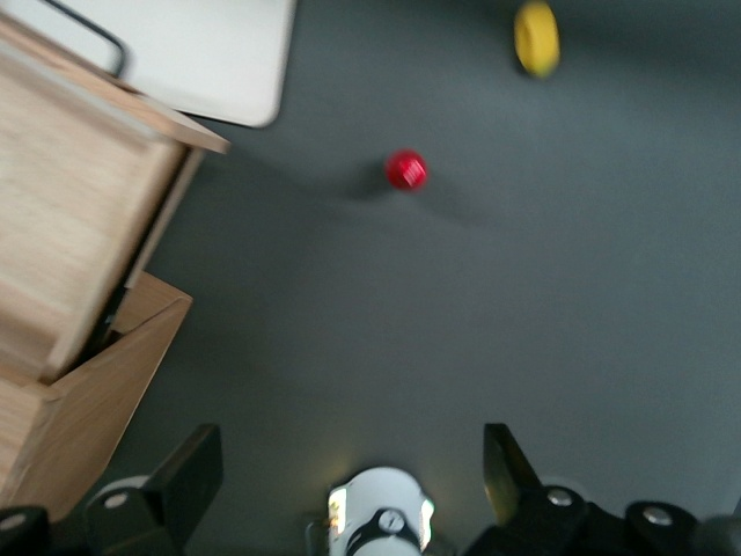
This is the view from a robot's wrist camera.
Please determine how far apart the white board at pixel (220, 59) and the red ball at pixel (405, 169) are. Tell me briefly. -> It comes to 0.322 meters.
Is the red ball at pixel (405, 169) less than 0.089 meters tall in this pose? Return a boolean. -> False
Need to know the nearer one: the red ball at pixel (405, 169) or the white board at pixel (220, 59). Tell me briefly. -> Should be the red ball.
